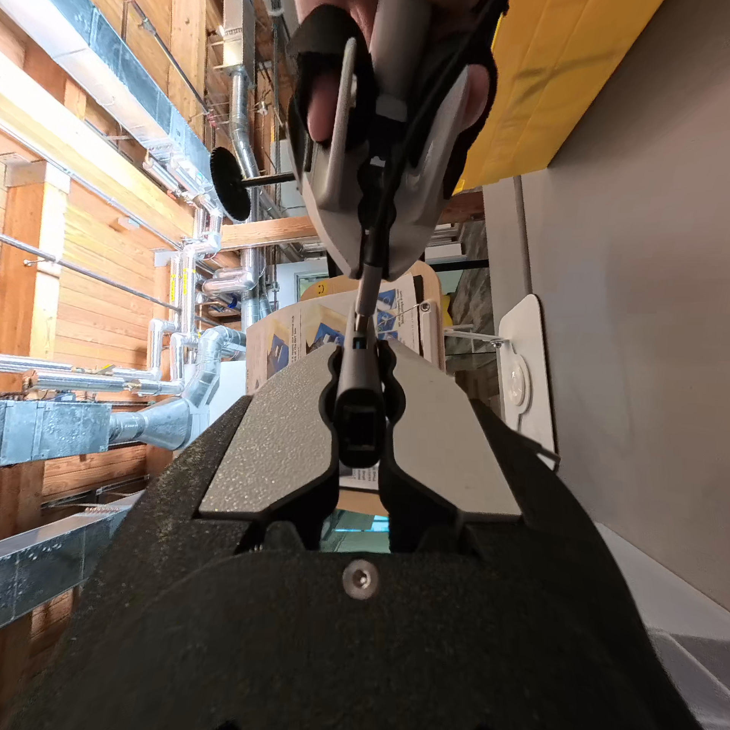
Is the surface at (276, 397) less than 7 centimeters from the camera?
no
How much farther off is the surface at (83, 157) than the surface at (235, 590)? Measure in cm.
around 197.5 centimeters
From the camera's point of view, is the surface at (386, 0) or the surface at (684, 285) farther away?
the surface at (684, 285)
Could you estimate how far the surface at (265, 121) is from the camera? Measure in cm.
around 499.1 centimeters
